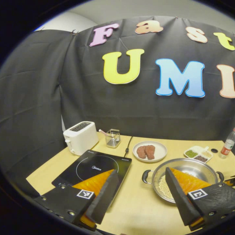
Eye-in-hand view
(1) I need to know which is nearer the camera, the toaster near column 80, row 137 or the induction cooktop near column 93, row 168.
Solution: That would be the induction cooktop.
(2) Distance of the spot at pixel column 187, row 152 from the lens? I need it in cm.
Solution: I'd estimate 52.7 cm.
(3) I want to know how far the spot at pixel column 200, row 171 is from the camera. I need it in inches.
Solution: It's roughly 12.5 in from the lens.
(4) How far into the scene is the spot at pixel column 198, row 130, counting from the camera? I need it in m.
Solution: Maybe 0.662 m.
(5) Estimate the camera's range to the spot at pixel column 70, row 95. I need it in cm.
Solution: It's 100.6 cm away.
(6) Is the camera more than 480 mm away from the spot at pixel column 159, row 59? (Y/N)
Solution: Y
